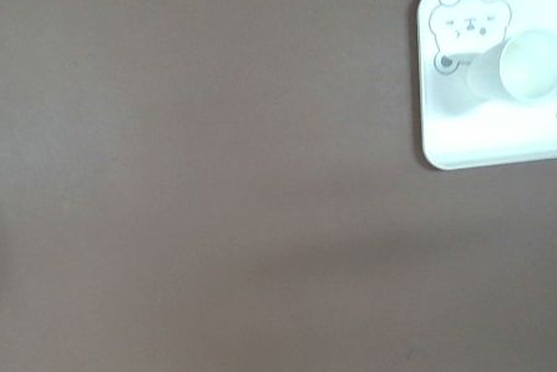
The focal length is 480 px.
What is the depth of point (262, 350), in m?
0.642
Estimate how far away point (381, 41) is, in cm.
58.6
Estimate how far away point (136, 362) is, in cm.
63.6
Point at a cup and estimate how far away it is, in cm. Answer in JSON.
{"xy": [525, 69], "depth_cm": 54.8}
